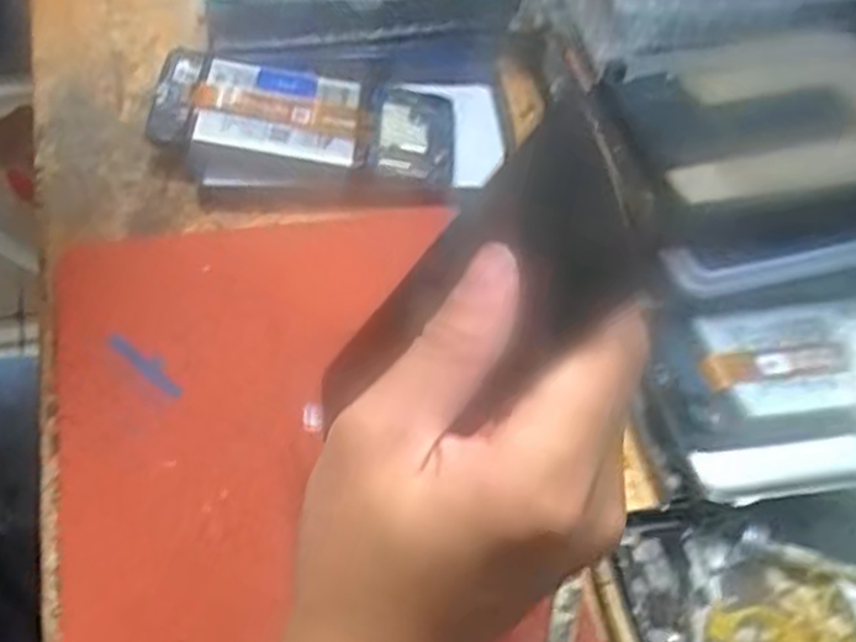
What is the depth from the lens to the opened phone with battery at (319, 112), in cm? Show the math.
Opposite edges: (149, 110), (454, 163)
Actual span across the line of sight ≈ 16.9 cm
Apparent span = √((454 − 149)² + (163 − 110)²) = 310 px
Focal length ≈ 860 px
Depth = focal length × actual span ÷ apparent span = 860 × 16.9 ÷ 310 = 46.9 cm
